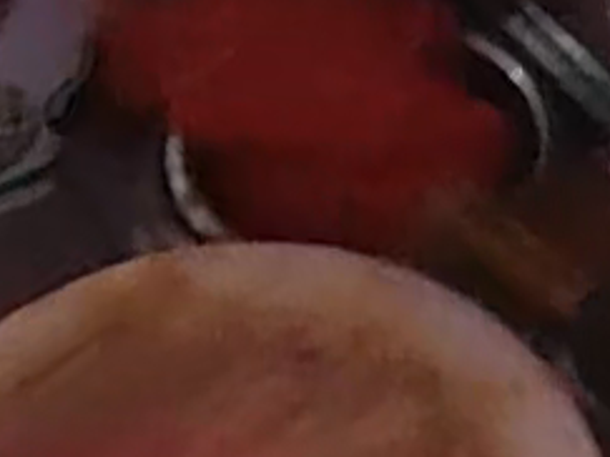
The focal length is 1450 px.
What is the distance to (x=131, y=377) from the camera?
87.4cm

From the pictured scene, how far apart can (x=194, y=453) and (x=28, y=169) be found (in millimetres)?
802

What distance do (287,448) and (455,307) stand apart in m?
0.137

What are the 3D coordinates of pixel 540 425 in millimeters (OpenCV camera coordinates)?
(137, 115, 836)

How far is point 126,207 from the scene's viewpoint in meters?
1.637

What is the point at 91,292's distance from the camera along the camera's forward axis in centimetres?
90.1

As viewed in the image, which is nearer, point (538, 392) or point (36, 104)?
point (538, 392)

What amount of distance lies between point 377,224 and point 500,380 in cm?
29.7

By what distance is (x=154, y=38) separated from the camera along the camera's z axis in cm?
146.5

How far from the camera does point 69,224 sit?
167.7 cm

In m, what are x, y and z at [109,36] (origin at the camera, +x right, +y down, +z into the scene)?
(-0.200, -0.197, 1.499)

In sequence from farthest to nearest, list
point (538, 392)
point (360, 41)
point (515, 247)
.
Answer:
point (360, 41), point (515, 247), point (538, 392)

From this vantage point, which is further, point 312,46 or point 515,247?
point 312,46

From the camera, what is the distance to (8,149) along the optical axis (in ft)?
5.141

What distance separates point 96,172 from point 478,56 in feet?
1.655

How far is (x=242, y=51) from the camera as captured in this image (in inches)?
55.85

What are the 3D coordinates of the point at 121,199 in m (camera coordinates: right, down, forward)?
(-0.204, -0.032, 1.634)

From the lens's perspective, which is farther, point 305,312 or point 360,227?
point 360,227

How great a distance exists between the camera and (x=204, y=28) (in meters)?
1.446

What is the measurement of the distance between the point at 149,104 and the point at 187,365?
2.231 feet

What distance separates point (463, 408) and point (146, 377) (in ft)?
0.622

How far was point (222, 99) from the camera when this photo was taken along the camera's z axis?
144.2cm

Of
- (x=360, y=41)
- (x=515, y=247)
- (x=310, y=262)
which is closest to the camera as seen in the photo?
(x=310, y=262)
